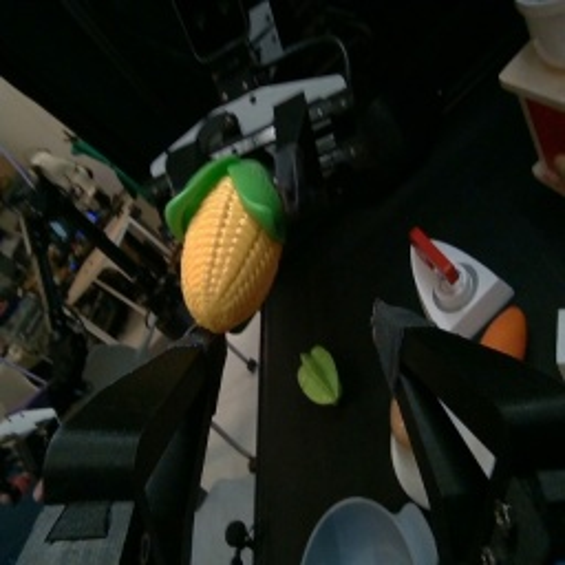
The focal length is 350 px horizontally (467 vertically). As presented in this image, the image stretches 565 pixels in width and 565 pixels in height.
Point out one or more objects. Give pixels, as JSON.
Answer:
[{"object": "little yellow cob", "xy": [228, 261]}]

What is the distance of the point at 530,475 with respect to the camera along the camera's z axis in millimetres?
70

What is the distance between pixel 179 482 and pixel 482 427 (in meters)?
0.084

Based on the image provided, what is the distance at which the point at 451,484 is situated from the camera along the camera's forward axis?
3.99 inches

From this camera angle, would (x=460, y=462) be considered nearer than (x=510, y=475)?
No

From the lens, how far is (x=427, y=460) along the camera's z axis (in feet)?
0.349

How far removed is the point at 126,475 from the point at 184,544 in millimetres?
40

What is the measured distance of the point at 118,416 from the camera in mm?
78

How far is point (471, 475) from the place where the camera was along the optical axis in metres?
0.103

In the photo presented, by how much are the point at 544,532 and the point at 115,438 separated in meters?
0.084

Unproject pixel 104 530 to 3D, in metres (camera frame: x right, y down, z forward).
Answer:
(-0.035, 0.036, 0.067)

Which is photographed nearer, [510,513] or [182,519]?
[510,513]

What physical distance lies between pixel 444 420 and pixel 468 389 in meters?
0.035

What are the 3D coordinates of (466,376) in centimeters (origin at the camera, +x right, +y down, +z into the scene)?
(4.6, 1.7, 8.5)

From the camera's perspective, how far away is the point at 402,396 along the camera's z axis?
0.121 meters

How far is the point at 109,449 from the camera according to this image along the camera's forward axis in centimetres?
7.1

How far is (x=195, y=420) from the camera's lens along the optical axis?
0.380ft
